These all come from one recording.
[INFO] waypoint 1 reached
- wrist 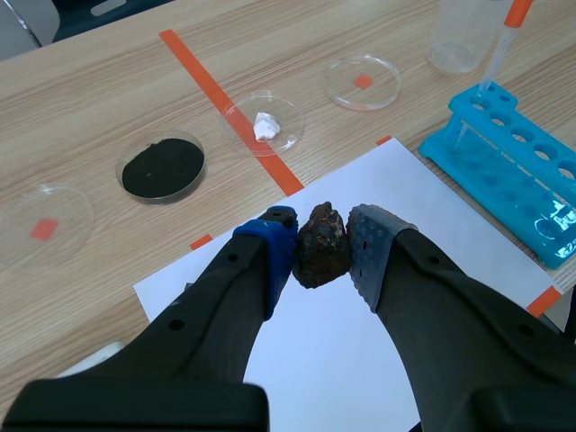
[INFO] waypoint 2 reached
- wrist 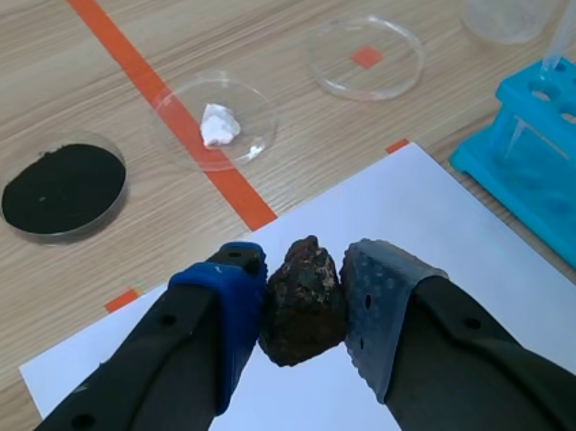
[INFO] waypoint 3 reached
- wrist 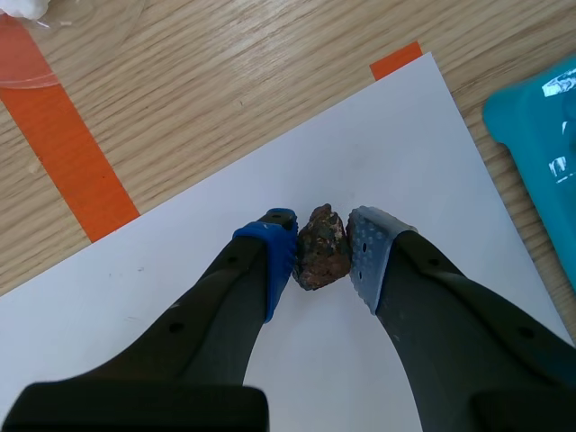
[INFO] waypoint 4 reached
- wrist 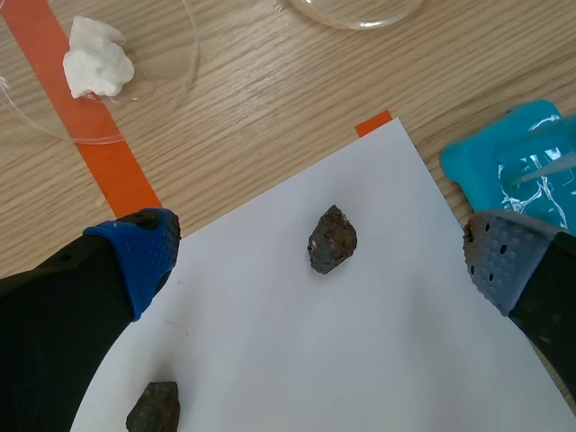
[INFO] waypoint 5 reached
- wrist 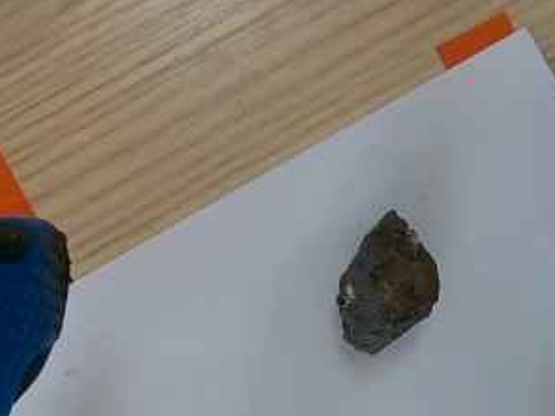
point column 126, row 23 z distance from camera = 168mm
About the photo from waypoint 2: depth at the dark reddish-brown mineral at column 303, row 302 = 130mm
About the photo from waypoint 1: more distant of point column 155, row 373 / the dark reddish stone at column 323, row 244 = the dark reddish stone at column 323, row 244
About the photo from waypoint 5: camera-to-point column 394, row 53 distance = 170mm
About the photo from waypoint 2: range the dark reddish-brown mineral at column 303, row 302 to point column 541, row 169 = 283mm
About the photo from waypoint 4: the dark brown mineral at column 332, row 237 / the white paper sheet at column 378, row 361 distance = 67mm
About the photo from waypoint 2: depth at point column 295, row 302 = 130mm
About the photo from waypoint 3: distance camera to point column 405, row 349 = 110mm
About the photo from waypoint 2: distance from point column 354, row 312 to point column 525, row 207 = 247mm
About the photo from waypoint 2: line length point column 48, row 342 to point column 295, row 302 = 220mm
